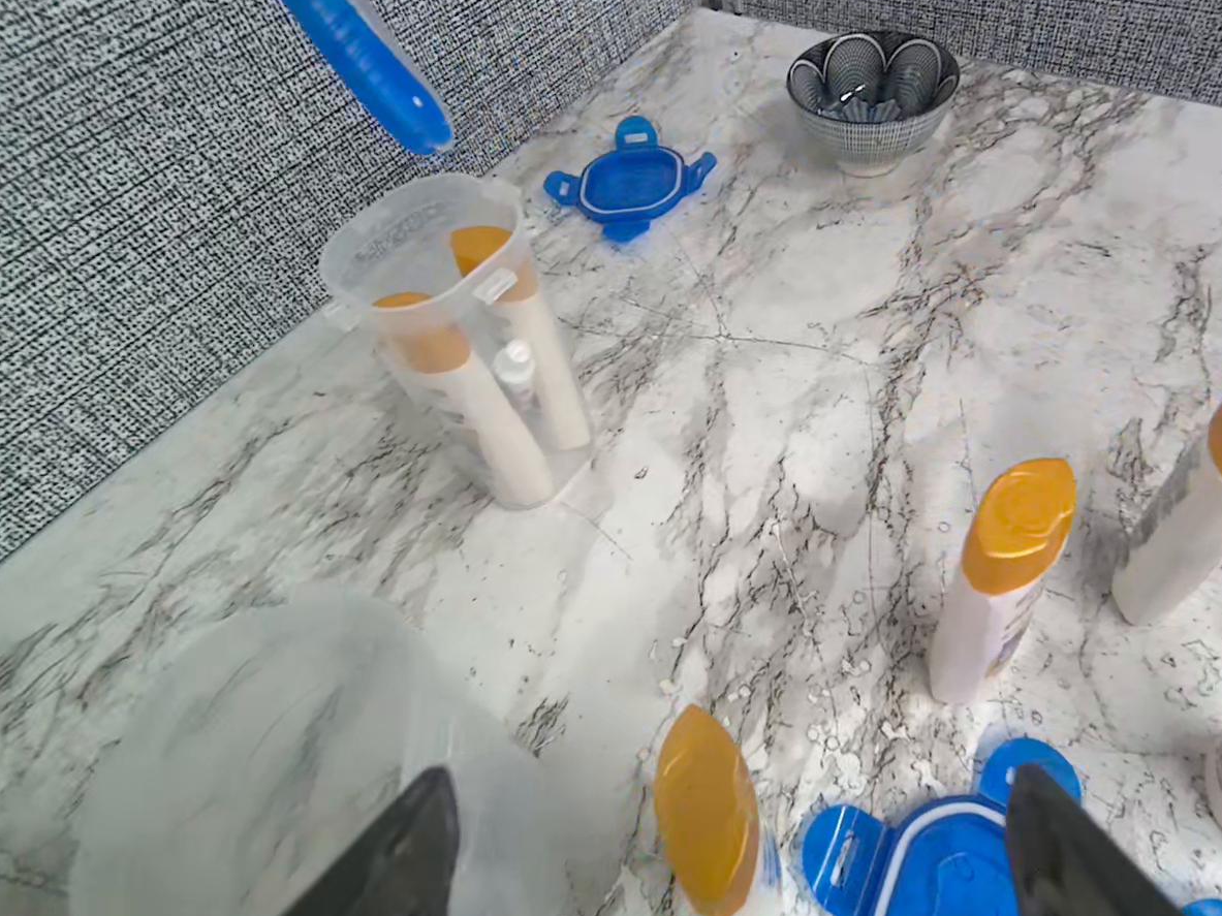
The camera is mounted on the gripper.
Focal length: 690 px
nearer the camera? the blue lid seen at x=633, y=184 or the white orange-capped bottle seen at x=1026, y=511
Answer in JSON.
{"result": "white orange-capped bottle"}
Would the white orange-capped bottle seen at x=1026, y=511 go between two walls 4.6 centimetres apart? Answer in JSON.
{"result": true}
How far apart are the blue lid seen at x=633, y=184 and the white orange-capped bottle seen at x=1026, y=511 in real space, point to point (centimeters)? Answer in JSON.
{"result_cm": 38}
